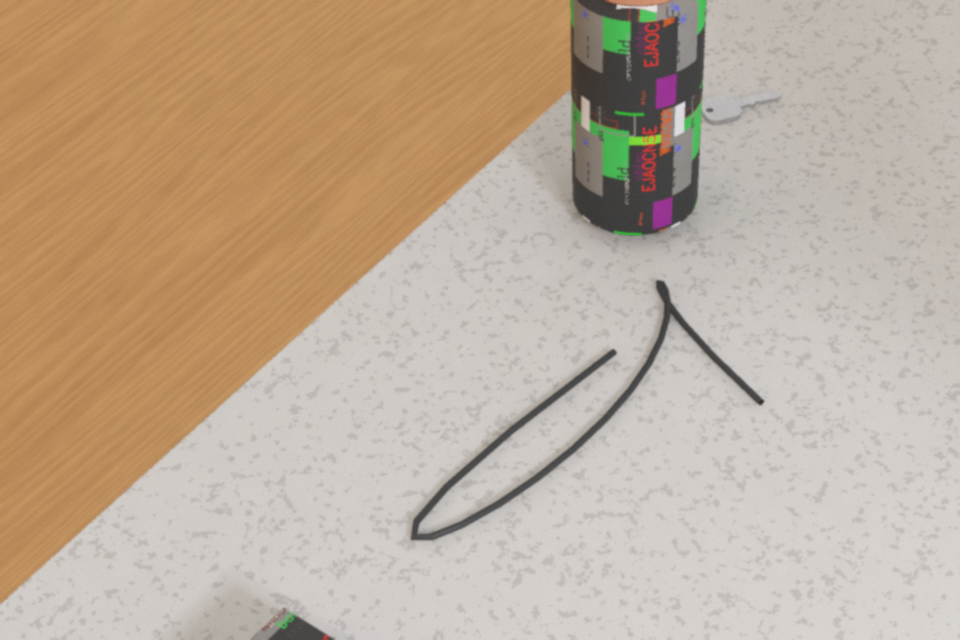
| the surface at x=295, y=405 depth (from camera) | 0.864 meters. |
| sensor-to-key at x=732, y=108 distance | 1.004 meters. |
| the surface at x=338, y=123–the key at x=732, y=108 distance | 1.488 meters. |
